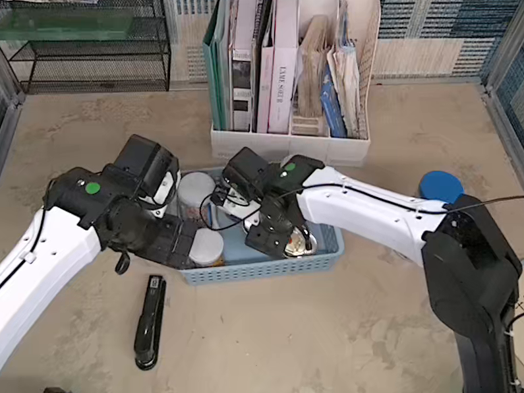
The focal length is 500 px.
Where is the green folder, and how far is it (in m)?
(216, 43), 0.867 m
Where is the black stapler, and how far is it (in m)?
(148, 335), 0.819 m
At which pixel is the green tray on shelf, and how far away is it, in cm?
(84, 24), 104.1 cm
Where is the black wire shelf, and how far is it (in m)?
(101, 24), 1.048 m
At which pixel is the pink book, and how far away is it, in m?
(278, 78), 0.977 m
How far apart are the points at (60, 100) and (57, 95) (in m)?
0.02
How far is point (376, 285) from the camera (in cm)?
91.0
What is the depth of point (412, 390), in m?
0.81
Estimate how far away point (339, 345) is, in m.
0.85
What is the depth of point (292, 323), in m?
0.87
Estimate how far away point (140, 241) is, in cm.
64.7
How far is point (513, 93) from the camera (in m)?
1.20
